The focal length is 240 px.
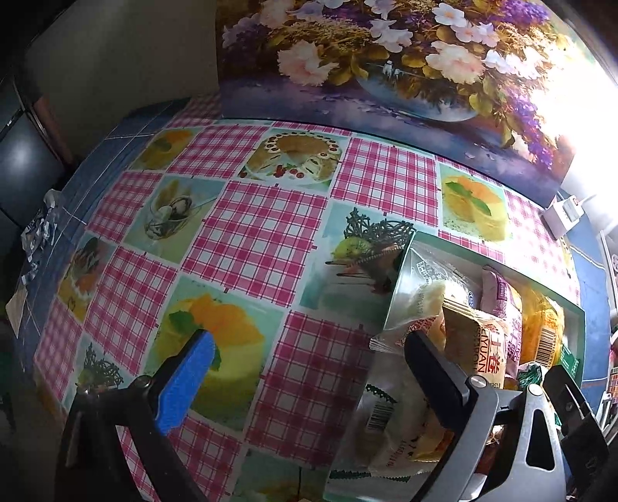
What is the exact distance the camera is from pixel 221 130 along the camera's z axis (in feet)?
1.064

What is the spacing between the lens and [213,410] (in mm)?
163

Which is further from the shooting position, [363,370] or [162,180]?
[162,180]

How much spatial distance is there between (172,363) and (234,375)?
114 millimetres

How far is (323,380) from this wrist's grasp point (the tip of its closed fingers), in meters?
0.073

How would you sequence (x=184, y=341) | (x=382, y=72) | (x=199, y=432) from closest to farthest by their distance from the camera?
(x=199, y=432), (x=184, y=341), (x=382, y=72)

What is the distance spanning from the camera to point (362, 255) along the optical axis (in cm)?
21.8

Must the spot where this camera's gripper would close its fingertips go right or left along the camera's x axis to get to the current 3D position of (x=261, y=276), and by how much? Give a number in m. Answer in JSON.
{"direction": "left", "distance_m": 0.043}

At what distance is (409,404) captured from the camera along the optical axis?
0.400 ft

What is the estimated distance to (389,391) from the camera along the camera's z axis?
15.0cm

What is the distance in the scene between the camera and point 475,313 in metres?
0.116

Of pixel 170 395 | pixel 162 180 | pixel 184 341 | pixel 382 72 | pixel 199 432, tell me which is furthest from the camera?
pixel 162 180

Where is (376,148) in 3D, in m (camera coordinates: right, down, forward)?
(0.092, -0.158, 0.284)

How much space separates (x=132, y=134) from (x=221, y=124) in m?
0.273

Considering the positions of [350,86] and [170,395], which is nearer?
[170,395]

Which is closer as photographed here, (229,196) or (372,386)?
(372,386)

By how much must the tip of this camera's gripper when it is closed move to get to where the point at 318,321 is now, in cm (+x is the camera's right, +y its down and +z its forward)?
(0.9, 1.3, 6.4)

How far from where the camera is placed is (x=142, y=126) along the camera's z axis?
1.260 feet

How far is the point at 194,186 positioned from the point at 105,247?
0.160 m

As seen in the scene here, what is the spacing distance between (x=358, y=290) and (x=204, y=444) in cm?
19.8

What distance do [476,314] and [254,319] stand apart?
0.170m

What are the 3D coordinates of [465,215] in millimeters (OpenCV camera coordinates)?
(188, -59, 234)

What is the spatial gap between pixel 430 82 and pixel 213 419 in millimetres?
441

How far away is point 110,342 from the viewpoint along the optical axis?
186mm

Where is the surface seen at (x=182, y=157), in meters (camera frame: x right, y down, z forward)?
(-0.193, -0.166, 0.302)

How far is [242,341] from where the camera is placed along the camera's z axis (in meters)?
0.189

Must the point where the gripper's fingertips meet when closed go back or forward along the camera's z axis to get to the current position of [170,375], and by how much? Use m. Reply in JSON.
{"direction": "back", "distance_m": 0.060}
